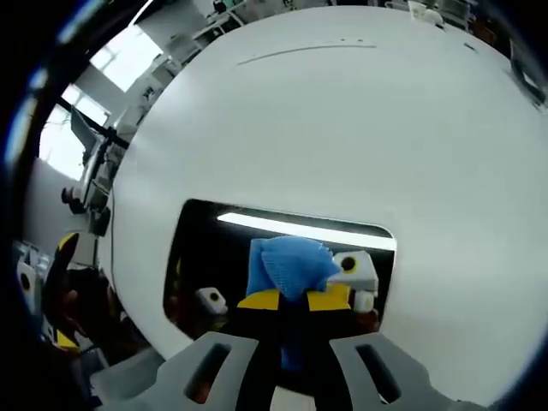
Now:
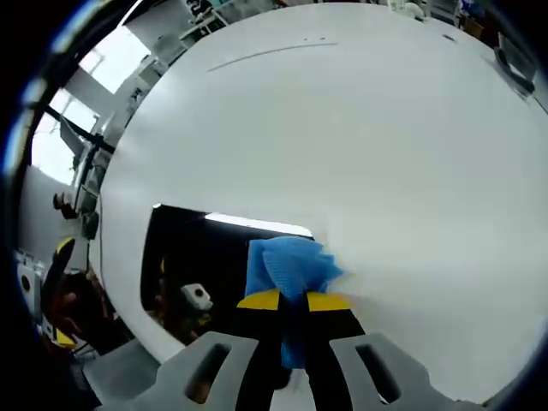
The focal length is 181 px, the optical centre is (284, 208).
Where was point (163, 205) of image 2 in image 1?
[186, 203]
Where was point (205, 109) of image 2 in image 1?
[231, 103]
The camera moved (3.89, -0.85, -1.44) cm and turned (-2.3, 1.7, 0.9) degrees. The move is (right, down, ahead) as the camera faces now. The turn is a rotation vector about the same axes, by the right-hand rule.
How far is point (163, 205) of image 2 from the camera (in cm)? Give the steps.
In image 1: (186, 203)
Lens distortion: too large to triangulate
Depth ≈ 20.1 cm
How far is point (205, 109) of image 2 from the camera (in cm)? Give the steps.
In image 1: (231, 103)
Lens distortion: too large to triangulate
Depth ≈ 24.5 cm
